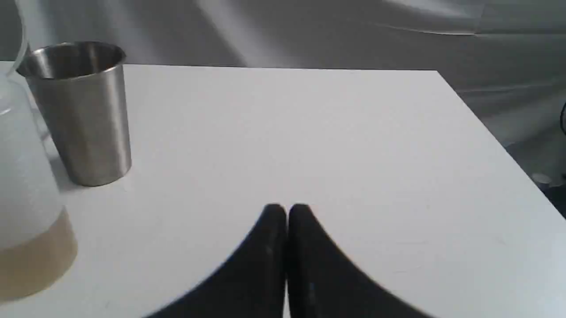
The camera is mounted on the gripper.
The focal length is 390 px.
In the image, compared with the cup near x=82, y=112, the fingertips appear lower.
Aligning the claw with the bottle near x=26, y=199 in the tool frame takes 0.176 metres to the left and 0.060 metres down.
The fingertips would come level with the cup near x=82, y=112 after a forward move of 0.237 metres.
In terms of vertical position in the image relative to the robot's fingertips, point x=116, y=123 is further up.
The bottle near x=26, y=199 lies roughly 0.227 metres from the fingertips.
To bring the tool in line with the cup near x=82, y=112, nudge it left.
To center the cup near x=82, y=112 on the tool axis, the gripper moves 0.184 metres to the left and 0.031 metres down.
